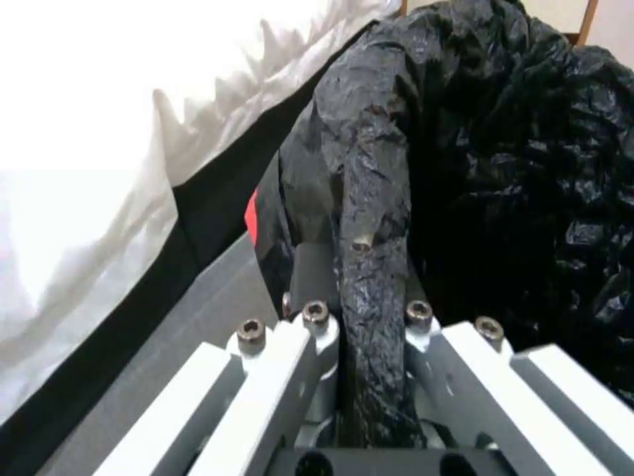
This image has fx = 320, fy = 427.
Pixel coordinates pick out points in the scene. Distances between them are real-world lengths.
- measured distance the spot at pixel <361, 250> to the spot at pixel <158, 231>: 27.2 centimetres
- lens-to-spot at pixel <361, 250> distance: 9.7 centimetres
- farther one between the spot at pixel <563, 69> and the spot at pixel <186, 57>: the spot at pixel <186, 57>
